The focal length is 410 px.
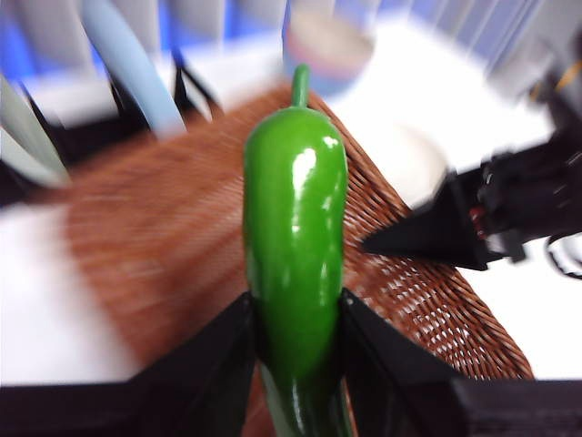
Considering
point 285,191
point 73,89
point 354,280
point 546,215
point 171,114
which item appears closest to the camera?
point 285,191

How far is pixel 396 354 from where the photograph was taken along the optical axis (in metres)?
0.088

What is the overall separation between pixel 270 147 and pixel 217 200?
0.274 meters

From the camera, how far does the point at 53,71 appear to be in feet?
1.939

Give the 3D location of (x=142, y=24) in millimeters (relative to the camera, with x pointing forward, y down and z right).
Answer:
(584, -274, -219)

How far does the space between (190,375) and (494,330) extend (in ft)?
0.990

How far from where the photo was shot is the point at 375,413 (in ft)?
0.299

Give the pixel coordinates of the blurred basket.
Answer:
(183, 228)

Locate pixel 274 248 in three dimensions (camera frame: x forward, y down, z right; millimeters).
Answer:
(101, 7, -6)

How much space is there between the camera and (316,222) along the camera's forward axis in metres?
0.101

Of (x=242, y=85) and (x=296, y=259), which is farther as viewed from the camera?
(x=242, y=85)

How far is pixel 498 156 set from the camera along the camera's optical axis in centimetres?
27.5

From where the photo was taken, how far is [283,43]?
2.132 feet

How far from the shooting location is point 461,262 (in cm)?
27.7

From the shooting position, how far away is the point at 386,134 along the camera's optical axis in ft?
2.122

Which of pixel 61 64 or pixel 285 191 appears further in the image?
pixel 61 64

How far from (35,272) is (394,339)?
42.9 centimetres

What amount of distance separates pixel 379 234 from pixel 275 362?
0.710 ft
